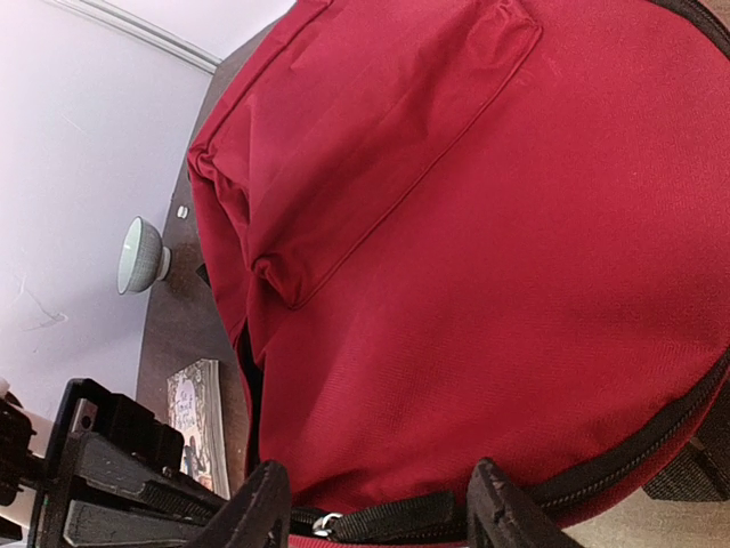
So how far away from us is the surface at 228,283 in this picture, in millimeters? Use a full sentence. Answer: The depth of the surface at 228,283 is 259 millimeters.
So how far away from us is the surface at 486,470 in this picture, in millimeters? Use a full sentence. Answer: The depth of the surface at 486,470 is 81 millimeters.
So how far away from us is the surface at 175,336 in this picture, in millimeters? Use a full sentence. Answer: The depth of the surface at 175,336 is 437 millimeters.
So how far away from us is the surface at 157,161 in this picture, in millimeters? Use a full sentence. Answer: The depth of the surface at 157,161 is 596 millimeters.
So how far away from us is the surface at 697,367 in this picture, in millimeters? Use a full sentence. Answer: The depth of the surface at 697,367 is 86 millimeters.
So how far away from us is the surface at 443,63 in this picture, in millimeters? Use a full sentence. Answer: The depth of the surface at 443,63 is 183 millimeters.
